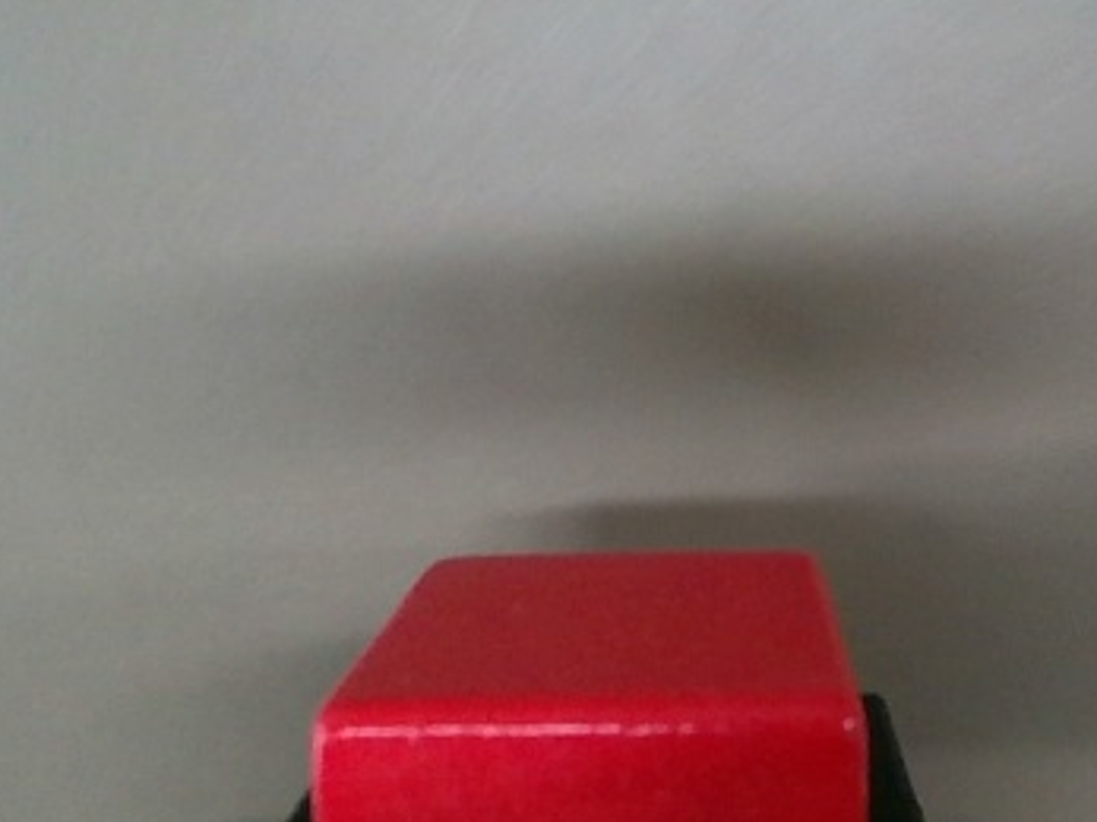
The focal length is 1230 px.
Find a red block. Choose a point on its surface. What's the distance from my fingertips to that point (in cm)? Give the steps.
Where the fingertips would meet: at (622, 758), depth ≈ 16.4 cm
Red block: at (586, 795), depth ≈ 10.8 cm
Ahead = object depth - fingertip depth = 10.8 - 16.4 = -5.6 cm
Right of the fingertips ≈ 0.0 cm
Down from the fingertips ≈ -1.8 cm
Distance = sqrt(ahead^2 + right^2 + down^2) = sqrt((-5.6)^2 + 0.0^2 + (-1.8)^2) = 5.9 cm
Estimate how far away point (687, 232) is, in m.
0.19
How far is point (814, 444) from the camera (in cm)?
19.4
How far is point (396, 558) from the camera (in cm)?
20.0
